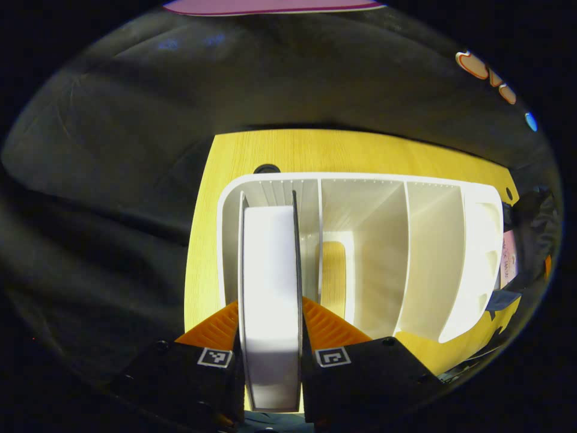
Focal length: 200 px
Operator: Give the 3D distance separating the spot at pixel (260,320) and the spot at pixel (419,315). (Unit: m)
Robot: Looks like 0.259 metres.
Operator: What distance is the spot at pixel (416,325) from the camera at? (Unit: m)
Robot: Close to 0.201 metres.
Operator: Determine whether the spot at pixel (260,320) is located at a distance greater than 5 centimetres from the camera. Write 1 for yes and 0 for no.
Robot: 1
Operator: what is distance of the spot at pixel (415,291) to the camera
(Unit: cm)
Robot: The camera is 22.9 centimetres from the spot at pixel (415,291).
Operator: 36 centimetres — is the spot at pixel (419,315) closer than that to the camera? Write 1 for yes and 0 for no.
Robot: 1
